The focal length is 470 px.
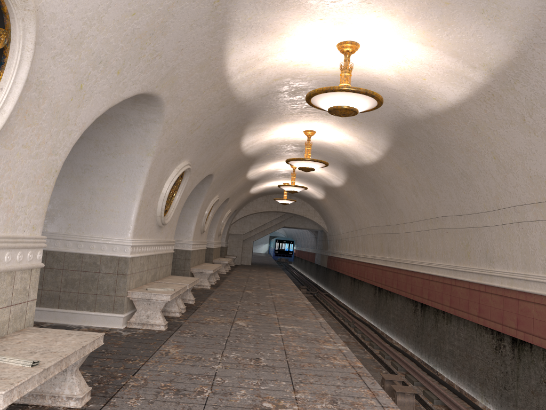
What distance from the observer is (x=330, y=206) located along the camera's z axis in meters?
21.0

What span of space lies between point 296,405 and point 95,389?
5.54 feet

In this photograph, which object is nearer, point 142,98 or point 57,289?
point 142,98

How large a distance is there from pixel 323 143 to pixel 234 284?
5340 millimetres

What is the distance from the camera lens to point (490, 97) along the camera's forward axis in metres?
5.97

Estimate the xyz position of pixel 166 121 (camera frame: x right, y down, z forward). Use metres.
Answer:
(-1.36, -1.06, 6.03)

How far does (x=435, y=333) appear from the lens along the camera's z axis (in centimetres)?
1008

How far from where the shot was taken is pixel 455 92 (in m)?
6.43

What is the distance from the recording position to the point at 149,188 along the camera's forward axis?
22.6 feet

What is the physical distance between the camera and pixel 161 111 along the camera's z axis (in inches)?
225

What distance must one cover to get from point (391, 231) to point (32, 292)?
431 inches

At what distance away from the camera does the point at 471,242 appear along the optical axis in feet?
27.6

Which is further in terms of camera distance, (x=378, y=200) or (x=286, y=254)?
(x=286, y=254)

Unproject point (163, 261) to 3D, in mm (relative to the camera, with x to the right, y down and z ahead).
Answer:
(-2073, 1080, 8990)

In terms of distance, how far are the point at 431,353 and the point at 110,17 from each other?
30.8ft

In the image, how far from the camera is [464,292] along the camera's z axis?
28.3ft

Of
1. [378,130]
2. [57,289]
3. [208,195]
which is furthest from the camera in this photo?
[208,195]

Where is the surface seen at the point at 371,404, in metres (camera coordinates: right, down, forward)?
(0.87, 1.76, 4.18)

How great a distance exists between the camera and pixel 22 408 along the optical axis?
3.40 m

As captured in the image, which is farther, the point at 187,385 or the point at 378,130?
the point at 378,130

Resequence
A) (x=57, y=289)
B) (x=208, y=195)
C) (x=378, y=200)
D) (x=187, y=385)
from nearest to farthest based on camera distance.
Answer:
(x=187, y=385), (x=57, y=289), (x=208, y=195), (x=378, y=200)

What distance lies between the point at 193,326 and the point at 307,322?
226cm

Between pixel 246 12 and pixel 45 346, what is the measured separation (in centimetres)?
359
